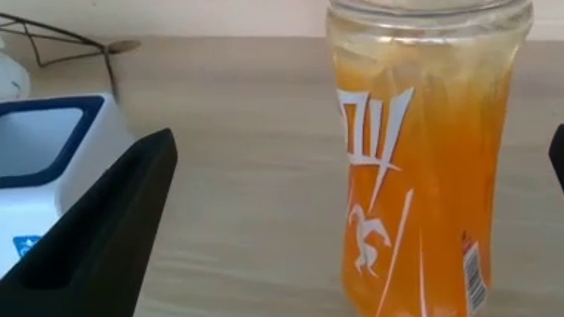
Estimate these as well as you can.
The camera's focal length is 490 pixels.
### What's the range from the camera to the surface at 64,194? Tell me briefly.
The camera is separated from the surface at 64,194 by 27.7 centimeters.

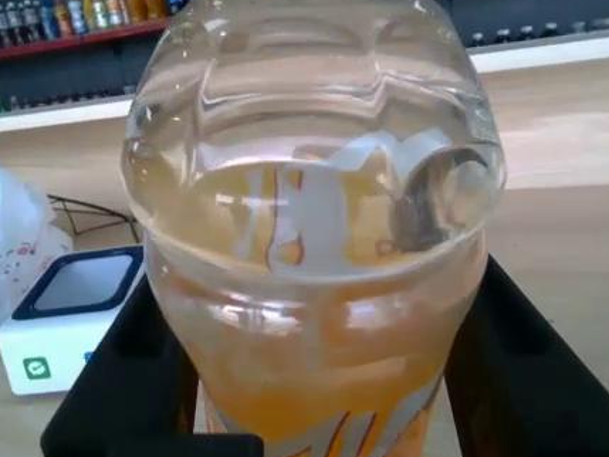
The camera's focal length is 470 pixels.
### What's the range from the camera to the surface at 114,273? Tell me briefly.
The camera is separated from the surface at 114,273 by 34.9 centimeters.

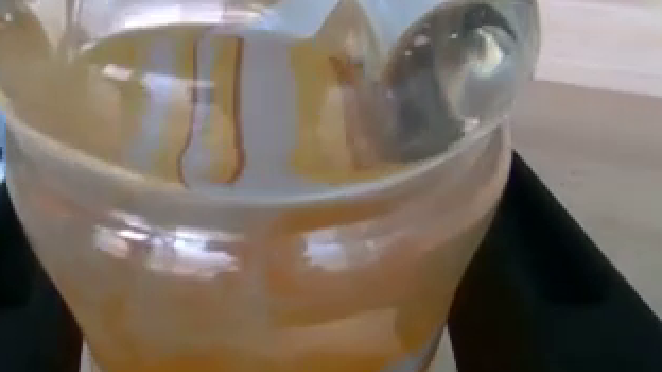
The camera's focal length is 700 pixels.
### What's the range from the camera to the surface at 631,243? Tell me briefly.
The camera is separated from the surface at 631,243 by 40.9 centimeters.

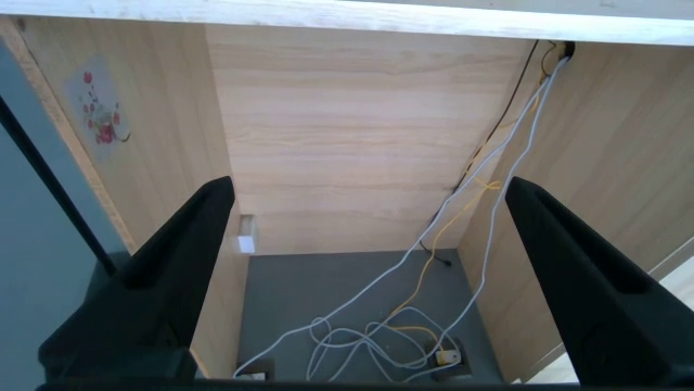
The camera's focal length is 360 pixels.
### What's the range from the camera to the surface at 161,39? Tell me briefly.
The camera is separated from the surface at 161,39 by 48.9 centimeters.

